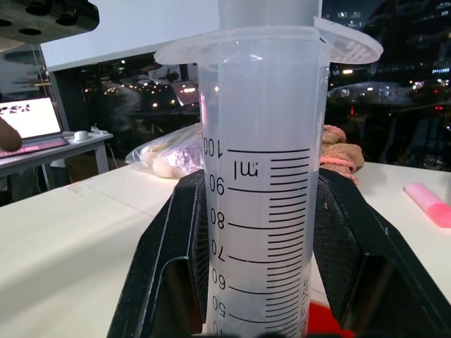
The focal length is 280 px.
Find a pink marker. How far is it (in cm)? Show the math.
Pixel: (430, 202)
Opposite edges: (424, 211), (437, 197)
Size in the image = sqrt((437 - 424)**2 + (211 - 197)**2) = 19 px
Physical size ~ 2.6 cm
Depth = focal length * physical size / size in the image = 280 * 2.6 / 19 = 38.3 cm
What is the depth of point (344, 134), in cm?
52.6
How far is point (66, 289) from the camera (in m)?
0.302
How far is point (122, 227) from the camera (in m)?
0.426
